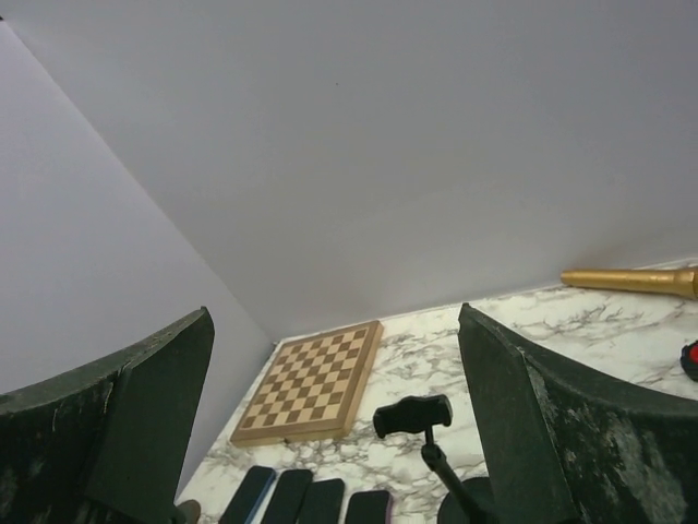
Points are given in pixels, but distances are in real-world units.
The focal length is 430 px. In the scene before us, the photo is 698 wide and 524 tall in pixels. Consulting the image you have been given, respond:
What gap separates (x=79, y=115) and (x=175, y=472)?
1067 mm

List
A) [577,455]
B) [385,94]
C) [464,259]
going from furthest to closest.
[464,259]
[385,94]
[577,455]

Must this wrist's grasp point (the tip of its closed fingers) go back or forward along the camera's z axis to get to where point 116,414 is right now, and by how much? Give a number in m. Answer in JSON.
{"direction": "back", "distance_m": 0.059}

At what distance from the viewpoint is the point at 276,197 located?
2.998ft

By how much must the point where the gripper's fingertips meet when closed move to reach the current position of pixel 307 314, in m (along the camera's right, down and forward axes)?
(-0.109, 0.110, 0.952)

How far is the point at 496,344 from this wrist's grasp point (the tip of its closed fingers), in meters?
0.059

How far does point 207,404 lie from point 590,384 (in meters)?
1.054

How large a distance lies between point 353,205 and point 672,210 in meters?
0.532

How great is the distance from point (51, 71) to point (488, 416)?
3.818 ft

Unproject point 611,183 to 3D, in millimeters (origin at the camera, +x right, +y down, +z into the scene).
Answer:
(405, -126, 663)

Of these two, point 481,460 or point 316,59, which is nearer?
point 481,460

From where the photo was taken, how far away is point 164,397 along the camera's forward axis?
0.112 m

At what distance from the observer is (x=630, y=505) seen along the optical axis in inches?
2.37

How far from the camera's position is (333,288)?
101.3 cm

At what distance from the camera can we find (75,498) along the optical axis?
0.078 m

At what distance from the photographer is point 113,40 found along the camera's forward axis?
829mm

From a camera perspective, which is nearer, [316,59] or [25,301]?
[316,59]

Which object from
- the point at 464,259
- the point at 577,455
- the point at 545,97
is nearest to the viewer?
the point at 577,455

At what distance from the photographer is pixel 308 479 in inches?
27.64

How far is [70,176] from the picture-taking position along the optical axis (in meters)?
0.892

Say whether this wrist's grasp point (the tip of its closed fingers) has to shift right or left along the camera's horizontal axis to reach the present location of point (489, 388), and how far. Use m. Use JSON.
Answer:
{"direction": "right", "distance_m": 0.043}

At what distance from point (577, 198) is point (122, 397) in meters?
0.744

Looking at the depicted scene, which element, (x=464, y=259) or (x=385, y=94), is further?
(x=464, y=259)

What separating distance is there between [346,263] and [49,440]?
88.3 cm

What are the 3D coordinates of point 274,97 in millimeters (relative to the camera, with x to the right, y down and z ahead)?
(-142, -304, 779)

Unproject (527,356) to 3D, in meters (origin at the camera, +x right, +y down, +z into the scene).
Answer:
(0.040, 0.021, 0.098)

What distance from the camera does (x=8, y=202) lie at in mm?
790
